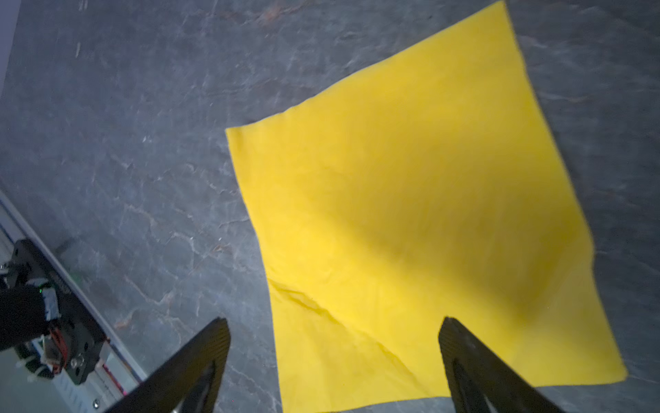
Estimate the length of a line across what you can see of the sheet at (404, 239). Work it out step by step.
Actual size ≈ 20.0 cm
Opposite edges: (267, 276), (576, 195)
Apparent size = √((576 - 267)² + (276 - 195)²) = 319 px
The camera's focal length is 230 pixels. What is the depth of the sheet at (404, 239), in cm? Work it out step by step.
Distance from the camera = focal length × actual size / apparent size = 230 × 20.0 / 319 = 14.4 cm
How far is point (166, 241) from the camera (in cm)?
22.8
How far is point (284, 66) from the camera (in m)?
0.18
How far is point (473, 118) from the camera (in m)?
0.14
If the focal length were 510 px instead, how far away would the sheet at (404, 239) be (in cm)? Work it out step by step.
Distance from the camera = focal length × actual size / apparent size = 510 × 20.0 / 319 = 32.0 cm
